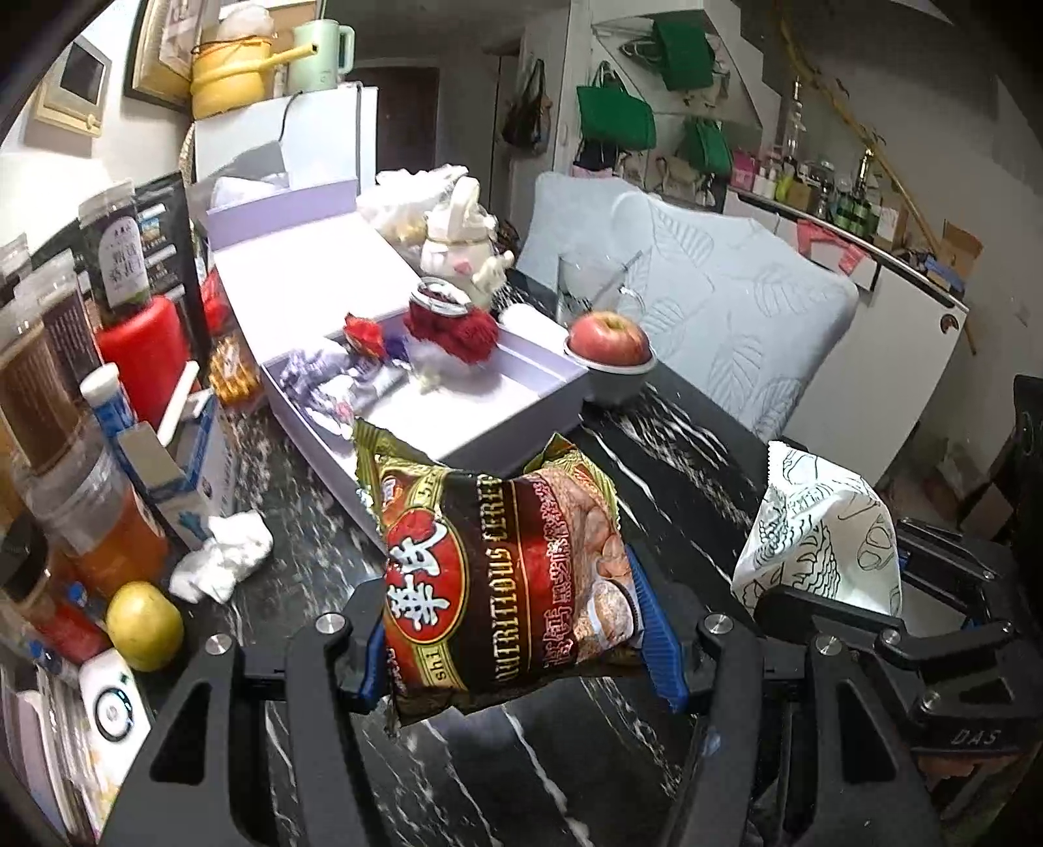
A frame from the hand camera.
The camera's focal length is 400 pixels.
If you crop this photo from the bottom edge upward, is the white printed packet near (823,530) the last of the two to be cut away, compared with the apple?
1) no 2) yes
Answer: 1
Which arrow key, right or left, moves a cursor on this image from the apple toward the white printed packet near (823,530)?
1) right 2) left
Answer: 1
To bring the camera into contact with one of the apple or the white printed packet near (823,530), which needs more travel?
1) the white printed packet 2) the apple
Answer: 2
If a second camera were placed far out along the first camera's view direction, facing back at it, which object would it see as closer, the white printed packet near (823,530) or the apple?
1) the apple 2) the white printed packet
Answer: 1
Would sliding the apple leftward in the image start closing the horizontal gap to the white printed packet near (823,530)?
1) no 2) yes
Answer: 1
